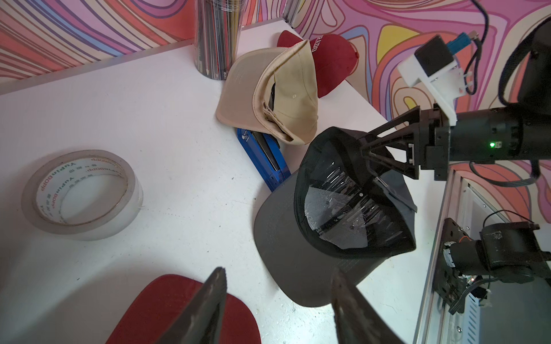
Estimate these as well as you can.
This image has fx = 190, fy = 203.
Question: depth of point [220, 158]
1) 8.4 inches
2) 13.8 inches
Answer: 2

Question: What's the distance from my viewpoint to point [431, 167]?
1) 43.3 inches
2) 15.9 inches
3) 9.6 inches
4) 26.2 inches
Answer: 3

Question: Say the depth of point [478, 143].
1) 0.9 inches
2) 1.9 inches
3) 4.1 inches
4) 8.8 inches
Answer: 4

Question: i need the depth for point [303, 218]
1) 13.0 inches
2) 5.6 inches
3) 3.7 inches
4) 8.5 inches
Answer: 1

